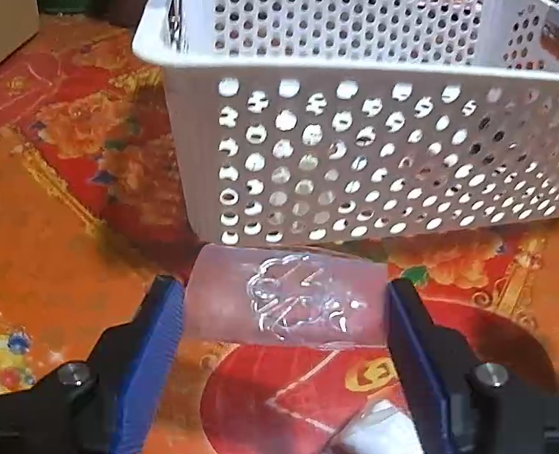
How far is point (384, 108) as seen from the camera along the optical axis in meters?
0.174

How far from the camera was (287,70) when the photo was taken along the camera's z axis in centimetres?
15.7

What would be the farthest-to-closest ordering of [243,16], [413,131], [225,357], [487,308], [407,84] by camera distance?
[243,16] → [487,308] → [225,357] → [413,131] → [407,84]

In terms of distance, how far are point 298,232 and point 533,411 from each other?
173mm

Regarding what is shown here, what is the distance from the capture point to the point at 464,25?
1.160ft

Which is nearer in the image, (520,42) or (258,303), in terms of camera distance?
(258,303)

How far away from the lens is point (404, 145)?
19.1 cm

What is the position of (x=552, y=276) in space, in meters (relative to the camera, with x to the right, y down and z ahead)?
(0.172, 0.037, 0.247)

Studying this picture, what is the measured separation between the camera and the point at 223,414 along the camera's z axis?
187 millimetres

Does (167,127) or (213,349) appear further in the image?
(167,127)

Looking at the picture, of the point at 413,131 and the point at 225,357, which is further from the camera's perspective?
the point at 225,357

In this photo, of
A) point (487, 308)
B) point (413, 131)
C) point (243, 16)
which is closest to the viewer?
point (413, 131)

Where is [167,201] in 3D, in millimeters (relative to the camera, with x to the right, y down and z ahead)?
(-71, -15, 278)

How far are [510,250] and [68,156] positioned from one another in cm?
31.5

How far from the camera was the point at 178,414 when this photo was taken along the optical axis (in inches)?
7.26

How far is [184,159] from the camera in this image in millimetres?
197

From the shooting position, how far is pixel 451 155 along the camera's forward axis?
20.5 centimetres

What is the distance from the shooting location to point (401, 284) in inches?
4.69

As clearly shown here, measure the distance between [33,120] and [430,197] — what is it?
317 millimetres

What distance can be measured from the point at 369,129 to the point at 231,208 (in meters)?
0.075

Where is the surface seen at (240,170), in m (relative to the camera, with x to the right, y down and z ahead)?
(-0.017, -0.025, 0.195)

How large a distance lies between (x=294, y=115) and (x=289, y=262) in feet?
0.233

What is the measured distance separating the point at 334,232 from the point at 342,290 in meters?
0.117
